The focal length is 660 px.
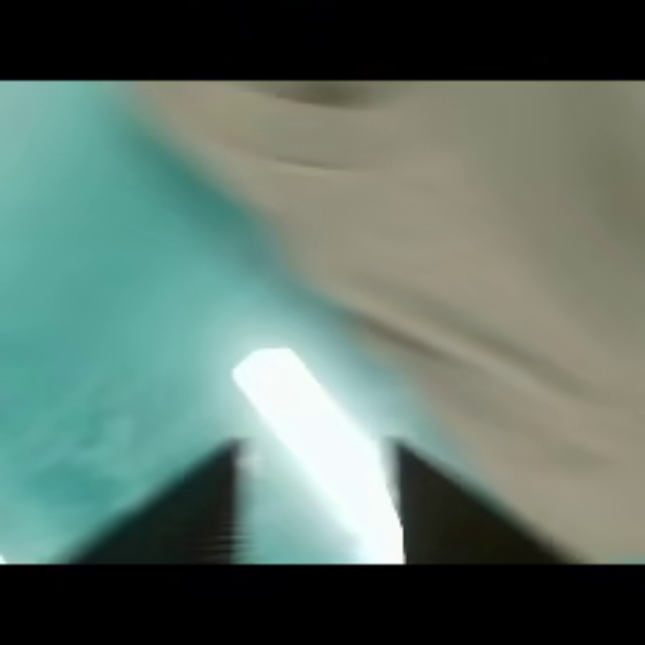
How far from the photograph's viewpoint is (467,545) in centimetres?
11.4

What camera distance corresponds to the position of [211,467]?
0.14m

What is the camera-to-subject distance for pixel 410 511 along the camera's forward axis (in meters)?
0.15

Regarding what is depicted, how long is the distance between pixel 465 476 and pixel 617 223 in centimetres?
15.6

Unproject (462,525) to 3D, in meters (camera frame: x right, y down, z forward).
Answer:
(0.033, 0.030, 0.120)

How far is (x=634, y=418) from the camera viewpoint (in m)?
0.35

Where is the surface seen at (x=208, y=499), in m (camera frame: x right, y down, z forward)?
(-0.014, 0.027, 0.128)

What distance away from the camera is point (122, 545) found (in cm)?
10.8

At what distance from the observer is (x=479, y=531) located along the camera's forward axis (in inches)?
4.61

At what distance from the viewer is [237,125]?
377mm

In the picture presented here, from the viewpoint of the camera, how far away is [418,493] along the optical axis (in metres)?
0.14

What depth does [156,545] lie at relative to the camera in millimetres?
108

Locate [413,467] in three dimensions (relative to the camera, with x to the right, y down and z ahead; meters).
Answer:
(0.030, 0.025, 0.151)
